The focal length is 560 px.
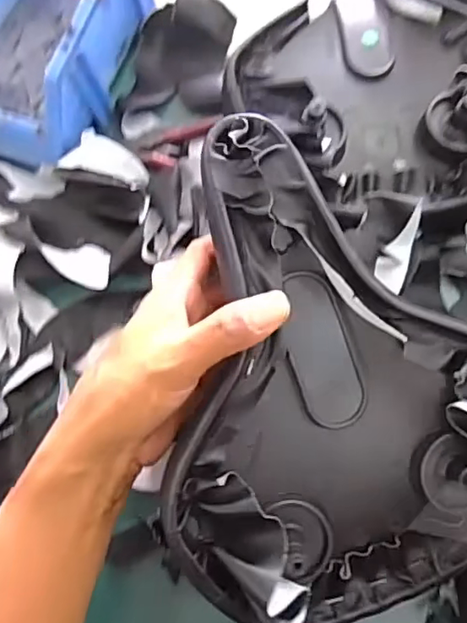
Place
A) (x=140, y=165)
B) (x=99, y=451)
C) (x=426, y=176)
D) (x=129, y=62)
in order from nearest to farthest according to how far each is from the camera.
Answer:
(x=99, y=451) → (x=426, y=176) → (x=140, y=165) → (x=129, y=62)

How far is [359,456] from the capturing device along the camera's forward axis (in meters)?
0.283

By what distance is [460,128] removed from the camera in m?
0.326

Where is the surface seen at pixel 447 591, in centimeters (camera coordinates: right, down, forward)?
(11.9, 15.3, 31.5)

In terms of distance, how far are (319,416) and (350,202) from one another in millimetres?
130

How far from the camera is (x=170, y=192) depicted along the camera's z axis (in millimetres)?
358

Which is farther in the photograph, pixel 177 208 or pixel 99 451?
pixel 177 208

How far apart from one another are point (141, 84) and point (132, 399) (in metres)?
0.266

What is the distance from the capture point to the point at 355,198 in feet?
1.080

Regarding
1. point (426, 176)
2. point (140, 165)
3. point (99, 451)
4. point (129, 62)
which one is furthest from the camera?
point (129, 62)

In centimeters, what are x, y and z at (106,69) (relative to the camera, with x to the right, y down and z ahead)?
(-8.9, -17.3, 39.9)

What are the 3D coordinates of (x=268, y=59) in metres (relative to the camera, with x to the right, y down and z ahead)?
(0.022, -0.155, 0.336)

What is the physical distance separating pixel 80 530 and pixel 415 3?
35.6cm

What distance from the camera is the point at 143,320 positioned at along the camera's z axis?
281mm

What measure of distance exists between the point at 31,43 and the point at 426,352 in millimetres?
367

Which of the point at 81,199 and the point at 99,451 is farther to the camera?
the point at 81,199

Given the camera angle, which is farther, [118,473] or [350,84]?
[350,84]

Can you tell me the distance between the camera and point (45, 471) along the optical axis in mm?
262

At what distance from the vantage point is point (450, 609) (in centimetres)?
31.4

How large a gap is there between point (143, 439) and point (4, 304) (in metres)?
0.152

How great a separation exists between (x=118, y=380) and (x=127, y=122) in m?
0.215

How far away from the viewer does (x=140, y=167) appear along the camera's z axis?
0.372 meters

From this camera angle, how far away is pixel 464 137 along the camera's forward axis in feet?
1.068
